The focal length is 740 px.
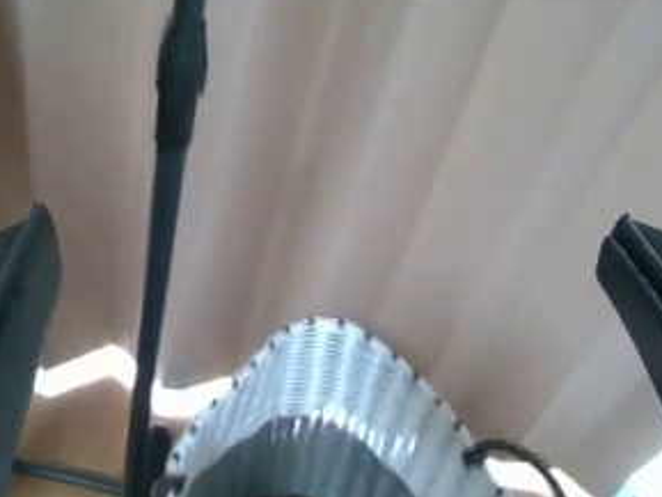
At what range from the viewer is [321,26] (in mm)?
698

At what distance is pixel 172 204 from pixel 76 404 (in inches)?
24.87

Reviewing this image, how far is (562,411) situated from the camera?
1166 mm

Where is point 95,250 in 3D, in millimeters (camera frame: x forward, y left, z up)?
(930, 300, -3)

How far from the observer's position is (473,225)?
0.911 meters

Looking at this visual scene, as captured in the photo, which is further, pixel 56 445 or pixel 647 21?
pixel 56 445

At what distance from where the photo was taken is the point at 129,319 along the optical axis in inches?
41.60

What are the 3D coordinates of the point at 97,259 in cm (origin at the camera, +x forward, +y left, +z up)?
(94.7, 30.2, -1.5)

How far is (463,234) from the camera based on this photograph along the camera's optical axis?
0.921 metres

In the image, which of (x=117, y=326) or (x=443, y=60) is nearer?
(x=443, y=60)

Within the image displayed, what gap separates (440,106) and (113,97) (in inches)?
13.11

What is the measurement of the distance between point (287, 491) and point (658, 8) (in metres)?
0.647

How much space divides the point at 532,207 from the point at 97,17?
0.523 metres

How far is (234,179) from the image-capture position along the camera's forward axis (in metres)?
0.840

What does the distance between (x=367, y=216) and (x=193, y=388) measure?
1.461 ft

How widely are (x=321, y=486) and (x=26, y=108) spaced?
541 millimetres

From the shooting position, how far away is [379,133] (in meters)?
0.799

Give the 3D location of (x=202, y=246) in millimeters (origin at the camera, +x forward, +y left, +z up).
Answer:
(920, 160, 2)

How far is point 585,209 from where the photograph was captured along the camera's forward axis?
2.936 feet

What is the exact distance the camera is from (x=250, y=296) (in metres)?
0.998
